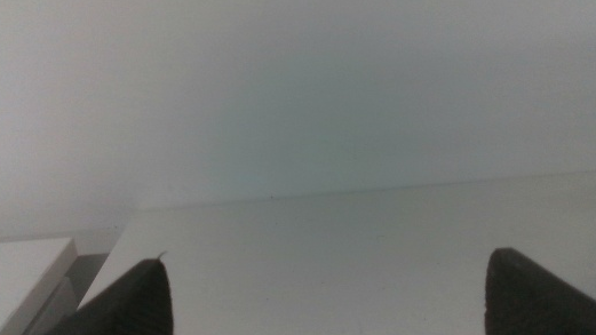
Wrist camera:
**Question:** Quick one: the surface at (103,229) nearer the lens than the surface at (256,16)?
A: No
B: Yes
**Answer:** A

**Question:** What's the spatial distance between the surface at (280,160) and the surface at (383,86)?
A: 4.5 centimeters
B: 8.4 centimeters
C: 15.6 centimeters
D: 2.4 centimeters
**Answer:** C

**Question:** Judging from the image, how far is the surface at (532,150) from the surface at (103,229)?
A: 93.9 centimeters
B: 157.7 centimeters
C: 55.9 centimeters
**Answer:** C

